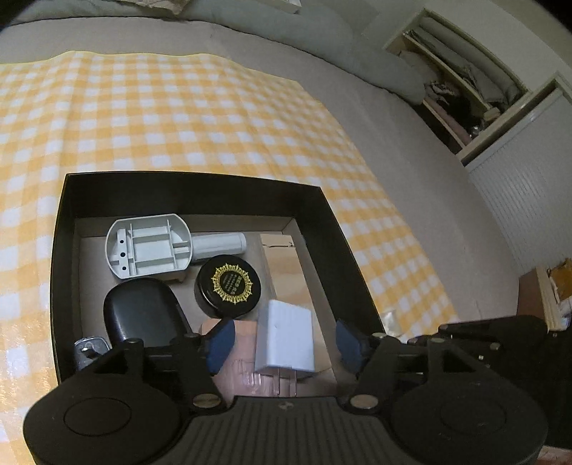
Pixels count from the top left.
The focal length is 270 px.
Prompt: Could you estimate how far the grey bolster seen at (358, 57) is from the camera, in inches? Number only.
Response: 33.9

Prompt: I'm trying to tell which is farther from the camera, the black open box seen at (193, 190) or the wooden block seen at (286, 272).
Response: wooden block

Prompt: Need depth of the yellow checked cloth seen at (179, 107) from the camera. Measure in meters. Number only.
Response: 0.286

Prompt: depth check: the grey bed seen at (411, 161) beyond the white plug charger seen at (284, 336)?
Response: yes

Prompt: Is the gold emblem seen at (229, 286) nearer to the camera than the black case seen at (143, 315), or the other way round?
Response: black case

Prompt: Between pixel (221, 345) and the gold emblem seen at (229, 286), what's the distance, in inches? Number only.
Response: 3.1

